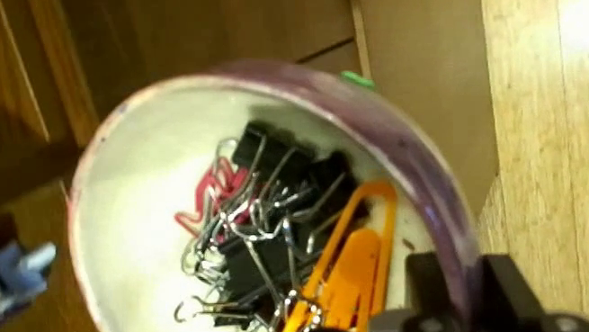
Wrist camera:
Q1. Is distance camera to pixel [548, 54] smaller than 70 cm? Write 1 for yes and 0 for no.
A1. 0

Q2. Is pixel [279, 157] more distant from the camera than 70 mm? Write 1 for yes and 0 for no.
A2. 1

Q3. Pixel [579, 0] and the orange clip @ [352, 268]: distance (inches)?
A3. ~45.3 in

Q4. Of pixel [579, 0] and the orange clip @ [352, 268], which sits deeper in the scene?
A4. pixel [579, 0]

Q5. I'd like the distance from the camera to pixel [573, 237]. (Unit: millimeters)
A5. ~1295 mm

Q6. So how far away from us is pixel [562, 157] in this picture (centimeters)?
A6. ~125.5 cm

